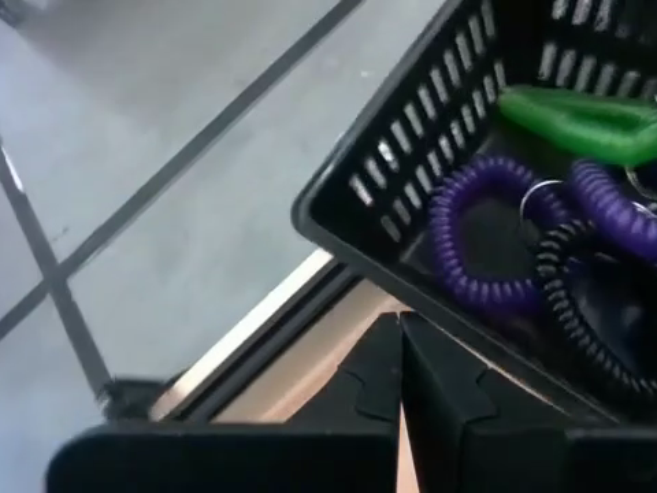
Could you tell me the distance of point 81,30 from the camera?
6.900 ft

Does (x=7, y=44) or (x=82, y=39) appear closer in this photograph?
(x=82, y=39)

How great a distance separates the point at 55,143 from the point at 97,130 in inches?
8.84

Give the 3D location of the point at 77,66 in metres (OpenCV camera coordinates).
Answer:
(-1.107, -0.796, 2.032)

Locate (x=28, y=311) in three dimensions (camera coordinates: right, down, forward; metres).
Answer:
(-1.073, 0.233, 1.651)

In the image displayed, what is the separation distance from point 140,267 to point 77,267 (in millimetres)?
287

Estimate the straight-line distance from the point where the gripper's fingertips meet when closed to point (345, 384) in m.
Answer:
0.043

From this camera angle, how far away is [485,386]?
6.6cm

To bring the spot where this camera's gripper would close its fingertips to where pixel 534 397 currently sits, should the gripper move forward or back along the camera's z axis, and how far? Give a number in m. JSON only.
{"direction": "back", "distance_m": 0.045}

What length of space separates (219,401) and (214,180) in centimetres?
129.1

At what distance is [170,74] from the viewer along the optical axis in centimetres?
178.3

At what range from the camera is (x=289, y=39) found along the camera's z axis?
1.604m

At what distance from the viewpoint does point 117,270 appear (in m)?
1.555

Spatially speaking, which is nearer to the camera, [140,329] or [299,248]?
[299,248]

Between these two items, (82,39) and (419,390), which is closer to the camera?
(419,390)

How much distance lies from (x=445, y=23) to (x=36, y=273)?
189.2 cm

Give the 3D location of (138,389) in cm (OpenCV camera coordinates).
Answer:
(-13.5, 10.2, 32.4)

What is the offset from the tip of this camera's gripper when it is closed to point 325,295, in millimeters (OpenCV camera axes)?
(-20, 13, 195)

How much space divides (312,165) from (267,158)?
6.73 inches

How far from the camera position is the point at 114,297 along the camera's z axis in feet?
4.994

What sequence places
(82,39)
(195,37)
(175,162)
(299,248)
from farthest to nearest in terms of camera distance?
1. (82,39)
2. (195,37)
3. (175,162)
4. (299,248)

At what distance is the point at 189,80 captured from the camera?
1.731 meters

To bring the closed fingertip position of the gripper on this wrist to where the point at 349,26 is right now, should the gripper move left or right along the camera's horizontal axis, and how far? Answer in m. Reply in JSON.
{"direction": "right", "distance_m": 0.057}

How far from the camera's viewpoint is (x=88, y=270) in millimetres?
1604

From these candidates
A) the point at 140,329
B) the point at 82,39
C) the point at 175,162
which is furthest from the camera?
the point at 82,39

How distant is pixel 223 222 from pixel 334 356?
1.208 metres

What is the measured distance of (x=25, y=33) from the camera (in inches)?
89.17
